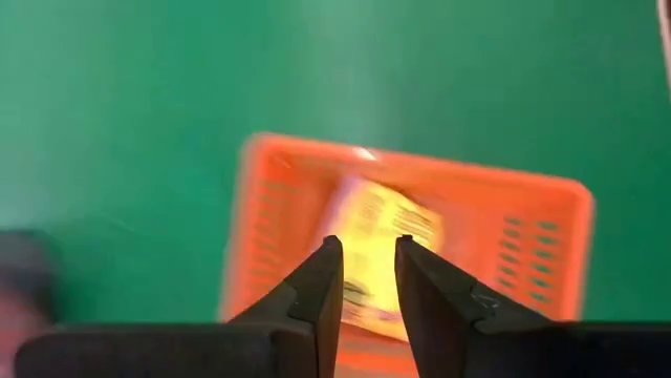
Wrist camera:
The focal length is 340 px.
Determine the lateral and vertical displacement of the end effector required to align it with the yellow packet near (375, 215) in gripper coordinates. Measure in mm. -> Move the gripper 10 mm right and 21 mm down.
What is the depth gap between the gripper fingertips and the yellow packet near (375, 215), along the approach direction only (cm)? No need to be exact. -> 8 cm or so.
